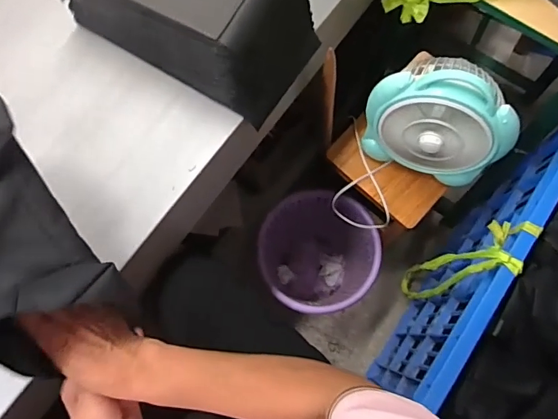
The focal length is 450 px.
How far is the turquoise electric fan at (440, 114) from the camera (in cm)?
78.2
